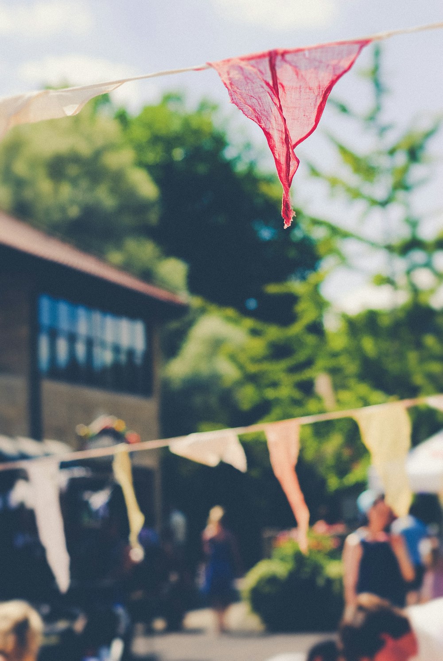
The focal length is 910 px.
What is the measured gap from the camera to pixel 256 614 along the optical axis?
12.3 metres

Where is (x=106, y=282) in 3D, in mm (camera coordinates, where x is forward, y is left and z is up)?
(19219, 2417, 1020)

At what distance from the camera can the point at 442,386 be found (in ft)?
41.2

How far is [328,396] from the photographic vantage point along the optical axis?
1330 centimetres

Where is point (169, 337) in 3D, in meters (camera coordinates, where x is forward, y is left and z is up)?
(32.44, 1.83, -0.24)

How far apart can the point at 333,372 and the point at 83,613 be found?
576 cm

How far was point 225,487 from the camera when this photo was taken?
86.2 feet

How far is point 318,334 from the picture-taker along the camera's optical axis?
539 inches

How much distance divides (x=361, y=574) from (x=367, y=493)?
3027mm

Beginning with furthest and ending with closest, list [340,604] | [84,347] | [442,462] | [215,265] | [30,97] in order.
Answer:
[215,265] > [84,347] > [340,604] > [442,462] > [30,97]

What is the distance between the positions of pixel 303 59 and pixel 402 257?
1091 centimetres

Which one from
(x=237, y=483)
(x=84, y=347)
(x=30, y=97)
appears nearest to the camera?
(x=30, y=97)

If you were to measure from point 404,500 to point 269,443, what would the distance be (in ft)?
2.89

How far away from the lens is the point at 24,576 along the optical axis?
11297mm

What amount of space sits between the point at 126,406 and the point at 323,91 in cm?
1848

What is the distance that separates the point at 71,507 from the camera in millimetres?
17953

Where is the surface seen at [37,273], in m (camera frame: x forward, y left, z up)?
(17.50, 3.51, 1.09)

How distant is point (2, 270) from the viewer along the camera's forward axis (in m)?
16.9

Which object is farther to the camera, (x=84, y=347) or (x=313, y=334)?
(x=84, y=347)

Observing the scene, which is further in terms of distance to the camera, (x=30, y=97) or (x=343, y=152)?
(x=343, y=152)

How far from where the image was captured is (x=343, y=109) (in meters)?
13.8

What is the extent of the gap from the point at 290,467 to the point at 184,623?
29.8 feet

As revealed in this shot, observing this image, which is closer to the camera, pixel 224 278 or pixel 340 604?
pixel 340 604
